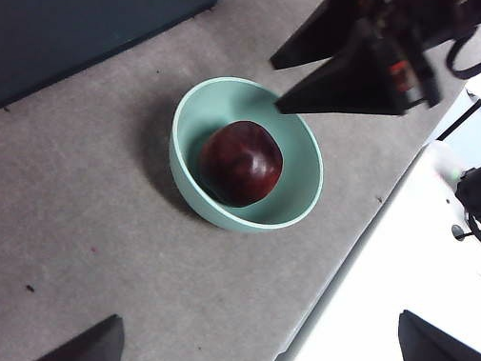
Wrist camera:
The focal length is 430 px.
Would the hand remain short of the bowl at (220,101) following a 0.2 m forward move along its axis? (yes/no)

yes

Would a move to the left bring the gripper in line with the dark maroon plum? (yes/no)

yes

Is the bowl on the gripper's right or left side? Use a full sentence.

With the gripper as reference, the bowl sits to the left.

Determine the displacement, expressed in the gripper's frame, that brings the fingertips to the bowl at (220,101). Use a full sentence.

The gripper should go 0.034 m to the left, 0.040 m up and 0.241 m forward.

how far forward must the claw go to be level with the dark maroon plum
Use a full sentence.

The axial distance from the jaws to the dark maroon plum is 0.193 m.

